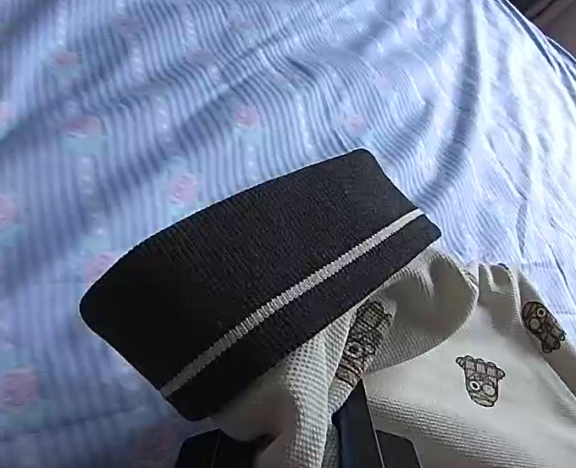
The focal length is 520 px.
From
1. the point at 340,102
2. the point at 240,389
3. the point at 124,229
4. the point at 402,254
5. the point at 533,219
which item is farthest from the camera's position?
the point at 533,219

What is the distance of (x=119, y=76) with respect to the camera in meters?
0.314

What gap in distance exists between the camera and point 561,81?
780mm

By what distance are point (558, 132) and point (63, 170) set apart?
58.0 cm

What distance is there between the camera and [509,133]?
0.510 meters

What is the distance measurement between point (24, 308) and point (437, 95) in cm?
41.8

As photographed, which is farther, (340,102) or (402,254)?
(340,102)

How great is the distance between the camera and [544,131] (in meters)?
0.566

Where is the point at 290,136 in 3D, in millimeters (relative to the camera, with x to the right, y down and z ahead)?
(2, -64, 341)

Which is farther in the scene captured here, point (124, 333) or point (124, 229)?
point (124, 229)

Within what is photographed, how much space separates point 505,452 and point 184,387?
9.1cm

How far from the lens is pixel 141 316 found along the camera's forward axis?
3.94 inches

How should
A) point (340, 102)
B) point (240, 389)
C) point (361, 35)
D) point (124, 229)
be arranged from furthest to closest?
point (361, 35)
point (340, 102)
point (124, 229)
point (240, 389)

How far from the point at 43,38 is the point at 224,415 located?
1.027ft

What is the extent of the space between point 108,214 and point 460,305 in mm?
176

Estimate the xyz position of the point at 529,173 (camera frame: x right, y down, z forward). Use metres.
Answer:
(0.240, -0.063, 0.477)

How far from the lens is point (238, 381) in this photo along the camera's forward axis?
0.309ft

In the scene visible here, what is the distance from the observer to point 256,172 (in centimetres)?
31.0

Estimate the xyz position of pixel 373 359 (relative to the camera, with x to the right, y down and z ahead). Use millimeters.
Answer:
(22, 32, 130)

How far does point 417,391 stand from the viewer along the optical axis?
12.8 cm

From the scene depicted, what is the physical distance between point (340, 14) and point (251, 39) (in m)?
0.154

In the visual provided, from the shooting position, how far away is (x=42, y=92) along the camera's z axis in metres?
0.282

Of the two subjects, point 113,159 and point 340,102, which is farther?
point 340,102
